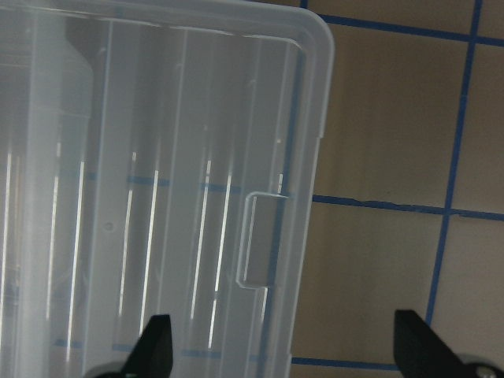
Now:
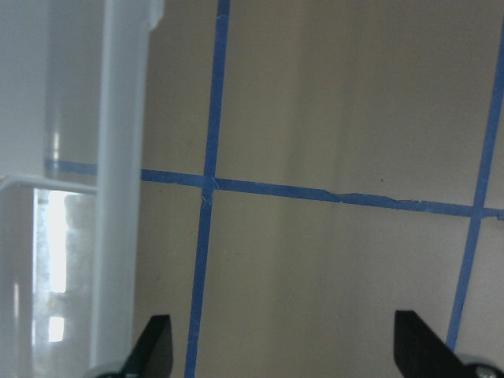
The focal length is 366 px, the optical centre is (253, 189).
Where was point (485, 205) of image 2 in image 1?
[451, 207]
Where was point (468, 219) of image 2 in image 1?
[441, 216]
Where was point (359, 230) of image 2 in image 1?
[374, 224]
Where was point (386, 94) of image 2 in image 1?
[390, 140]
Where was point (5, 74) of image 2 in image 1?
[156, 128]
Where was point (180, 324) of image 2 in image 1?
[261, 286]
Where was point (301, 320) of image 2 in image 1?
[338, 282]
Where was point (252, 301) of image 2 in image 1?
[307, 271]
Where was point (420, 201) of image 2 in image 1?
[411, 205]
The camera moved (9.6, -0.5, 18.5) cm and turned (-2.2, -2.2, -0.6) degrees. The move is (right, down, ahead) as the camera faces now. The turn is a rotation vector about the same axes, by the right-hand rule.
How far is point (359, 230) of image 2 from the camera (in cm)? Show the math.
Same point in image 1: (374, 224)
Lens distortion: small
Without the rotation = (374, 224) rotated by (2.2, 2.2, 0.6) degrees = (389, 212)
Parallax in x = 389 - 359 = 30 px
Pixels from centre = 389 - 253 = 136 px
Depth = (focal length * move right - pixels from centre * move ahead) / parallax = (366 * 9.6 - 136 * 18.5) / 30 = (3513.6 - 2516) / 30 = 997.6 / 30 = 33.3 cm
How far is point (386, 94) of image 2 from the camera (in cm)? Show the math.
Same point in image 1: (390, 140)
Lens distortion: small
Without the rotation = (390, 140) rotated by (2.2, 2.2, 0.6) degrees = (408, 126)
Parallax in y = 126 - 94 = 32 px
Pixels from centre = 126 - 189 = -63 px
Depth = (focal length * move down - pixels from centre * move ahead) / parallax = (366 * (-0.5) - (-63) * 18.5) / 32 = (-183 - (-1165.5)) / 32 = 982.5 / 32 = 30.7 cm
